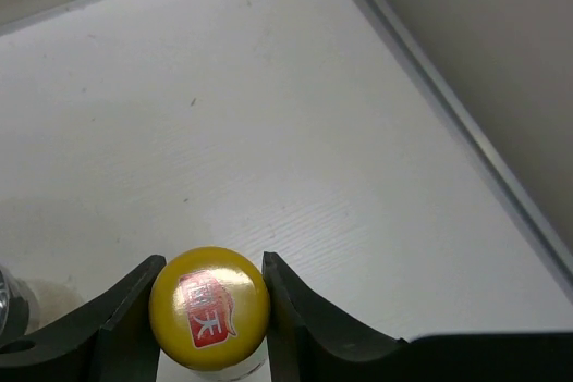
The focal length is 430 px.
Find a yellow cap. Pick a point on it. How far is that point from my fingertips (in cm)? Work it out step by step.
Where the fingertips would meet: at (214, 264), depth ≈ 14.9 cm
Yellow cap: at (210, 299), depth ≈ 11.2 cm
Ahead = object depth - fingertip depth = 11.2 - 14.9 = -3.7 cm
Right of the fingertips ≈ 0.0 cm
Down from the fingertips ≈ 0.5 cm
Distance = √(ahead² + right² + down²) = √((-3.7)² + 0.0² + 0.5²) = 3.7 cm
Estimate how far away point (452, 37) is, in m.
0.40
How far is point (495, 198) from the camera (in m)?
0.35
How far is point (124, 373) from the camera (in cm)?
8.8
